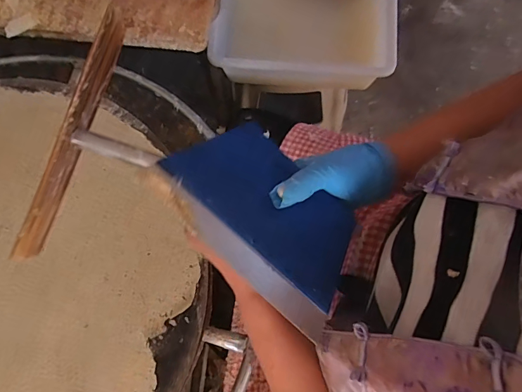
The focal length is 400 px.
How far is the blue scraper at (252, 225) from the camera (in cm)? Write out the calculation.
Edge pixels: (158, 161), (329, 315)
Physical span ≈ 20.1 cm
Span in the image = √((329 - 158)² + (315 - 161)²) = 230 px
Distance from the camera = focal length × physical span / span in the image = 400 × 20.1 / 230 = 35.0 cm
